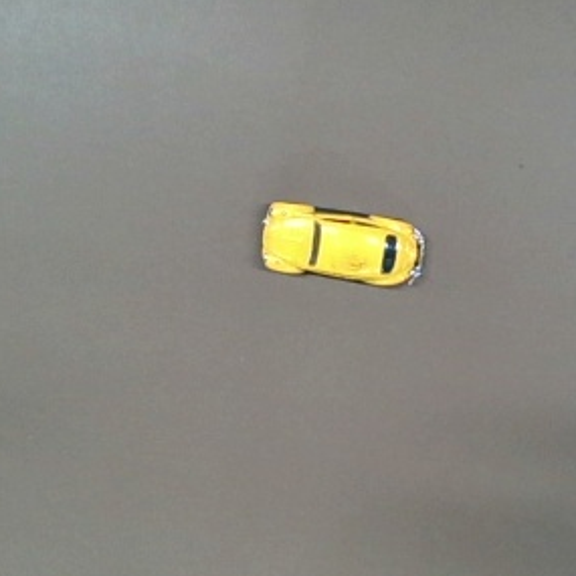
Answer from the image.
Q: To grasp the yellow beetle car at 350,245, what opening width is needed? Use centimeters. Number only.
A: 4.7
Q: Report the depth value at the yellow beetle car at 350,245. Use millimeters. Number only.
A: 514
